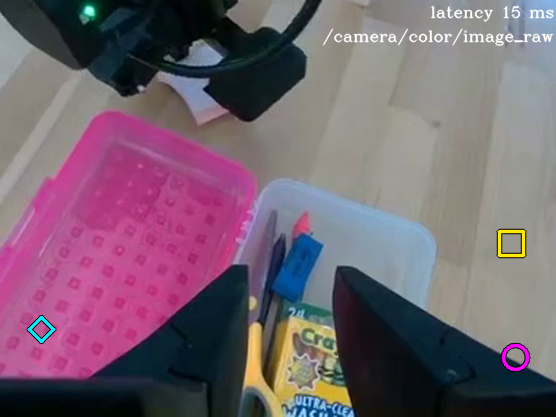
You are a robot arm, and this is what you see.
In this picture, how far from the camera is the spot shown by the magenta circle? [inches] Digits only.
13.8
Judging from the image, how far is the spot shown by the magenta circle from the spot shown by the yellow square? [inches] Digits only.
3.5
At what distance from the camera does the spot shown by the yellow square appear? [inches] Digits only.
15.3
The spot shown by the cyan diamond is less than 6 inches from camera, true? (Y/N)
N
